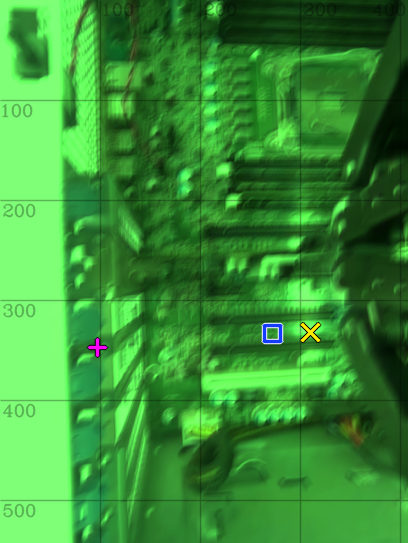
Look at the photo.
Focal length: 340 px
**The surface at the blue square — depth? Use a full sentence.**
The depth of the surface at the blue square is 23.9 centimeters.

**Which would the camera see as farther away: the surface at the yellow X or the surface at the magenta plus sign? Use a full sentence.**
From the camera's viewpoint, the farther of the surface at the yellow X and the surface at the magenta plus sign is the surface at the yellow X.

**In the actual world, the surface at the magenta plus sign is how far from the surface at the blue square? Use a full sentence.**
Measured in 3D, the distance from the surface at the magenta plus sign to the surface at the blue square is 14.6 centimeters.

